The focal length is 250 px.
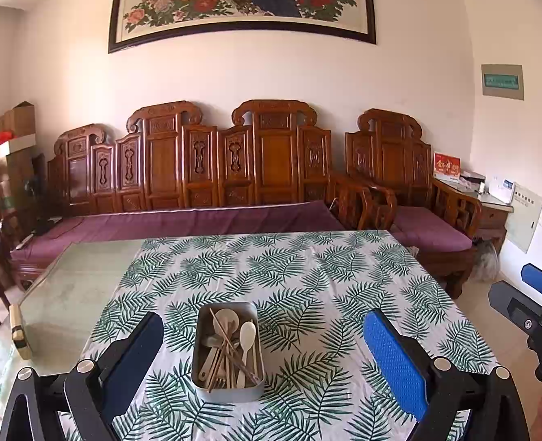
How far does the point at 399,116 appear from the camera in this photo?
1.480 m

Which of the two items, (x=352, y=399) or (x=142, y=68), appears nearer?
(x=352, y=399)

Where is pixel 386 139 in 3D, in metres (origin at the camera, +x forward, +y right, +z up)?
(1.516, 0.787, 0.562)

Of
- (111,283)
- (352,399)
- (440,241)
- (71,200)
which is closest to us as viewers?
(352,399)

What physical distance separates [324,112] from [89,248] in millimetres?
1507

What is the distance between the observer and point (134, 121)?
4.496 feet

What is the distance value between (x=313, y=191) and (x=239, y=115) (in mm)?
659

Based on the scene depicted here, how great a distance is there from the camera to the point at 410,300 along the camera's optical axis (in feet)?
1.889

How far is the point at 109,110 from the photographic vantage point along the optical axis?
134.6 centimetres

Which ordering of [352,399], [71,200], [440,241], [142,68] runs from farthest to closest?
[71,200] → [142,68] → [440,241] → [352,399]

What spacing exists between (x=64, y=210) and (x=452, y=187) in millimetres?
2805

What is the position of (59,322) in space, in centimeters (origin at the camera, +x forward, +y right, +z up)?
(44.6, -56.7, -25.7)

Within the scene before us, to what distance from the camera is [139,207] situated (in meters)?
1.479

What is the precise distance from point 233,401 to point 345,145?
1.527 m

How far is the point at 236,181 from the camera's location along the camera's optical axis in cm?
150.5

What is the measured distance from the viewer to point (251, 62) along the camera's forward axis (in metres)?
1.348

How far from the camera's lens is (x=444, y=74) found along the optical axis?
4.537 feet

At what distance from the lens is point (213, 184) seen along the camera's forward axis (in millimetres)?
1495

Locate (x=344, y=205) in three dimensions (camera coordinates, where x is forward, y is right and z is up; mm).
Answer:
(1268, 382, 83)

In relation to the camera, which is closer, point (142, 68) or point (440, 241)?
point (440, 241)

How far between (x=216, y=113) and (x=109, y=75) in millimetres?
864

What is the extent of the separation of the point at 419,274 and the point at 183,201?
134.1 centimetres

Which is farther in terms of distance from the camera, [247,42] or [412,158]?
[412,158]
